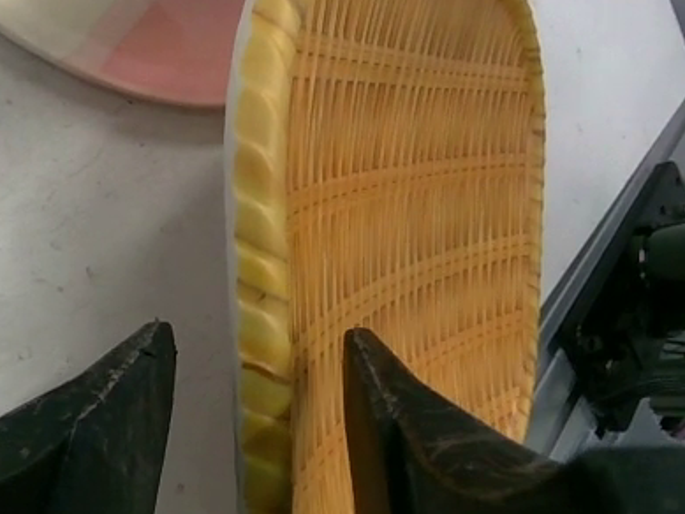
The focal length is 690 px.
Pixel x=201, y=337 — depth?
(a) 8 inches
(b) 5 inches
a
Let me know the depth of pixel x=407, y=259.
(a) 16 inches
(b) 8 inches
b
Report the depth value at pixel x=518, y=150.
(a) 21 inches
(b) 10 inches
b
